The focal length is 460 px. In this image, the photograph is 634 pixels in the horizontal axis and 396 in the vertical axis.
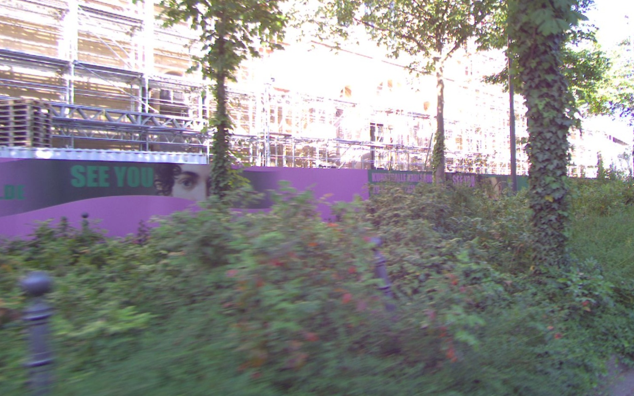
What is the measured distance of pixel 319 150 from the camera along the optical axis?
24.6 meters

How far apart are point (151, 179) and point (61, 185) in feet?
4.72

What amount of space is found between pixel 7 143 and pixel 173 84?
781cm

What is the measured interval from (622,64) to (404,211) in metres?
18.7

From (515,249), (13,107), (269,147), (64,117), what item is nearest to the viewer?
(515,249)

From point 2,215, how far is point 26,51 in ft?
34.9

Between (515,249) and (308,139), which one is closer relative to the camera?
(515,249)

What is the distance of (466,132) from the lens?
3479 centimetres

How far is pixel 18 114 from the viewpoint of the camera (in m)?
13.8

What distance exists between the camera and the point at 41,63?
17.3 metres

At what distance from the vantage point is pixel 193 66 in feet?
28.4

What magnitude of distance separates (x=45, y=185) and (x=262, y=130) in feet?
42.1

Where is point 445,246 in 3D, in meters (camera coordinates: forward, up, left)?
(6.35, -0.65, -1.80)

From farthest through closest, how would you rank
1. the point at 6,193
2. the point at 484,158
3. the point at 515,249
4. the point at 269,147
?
1. the point at 269,147
2. the point at 484,158
3. the point at 6,193
4. the point at 515,249

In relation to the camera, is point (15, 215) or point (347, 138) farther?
point (347, 138)

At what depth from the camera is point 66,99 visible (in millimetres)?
18978

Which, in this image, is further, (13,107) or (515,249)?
(13,107)

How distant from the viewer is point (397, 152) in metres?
26.6

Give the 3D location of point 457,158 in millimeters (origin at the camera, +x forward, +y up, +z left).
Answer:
(35947, 3031, -11257)

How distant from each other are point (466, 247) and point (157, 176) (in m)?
5.82

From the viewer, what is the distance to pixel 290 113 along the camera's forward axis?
21994 millimetres

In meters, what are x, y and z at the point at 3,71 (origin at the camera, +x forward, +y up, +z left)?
(17.69, 4.47, 11.37)

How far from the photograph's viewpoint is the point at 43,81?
18438 millimetres
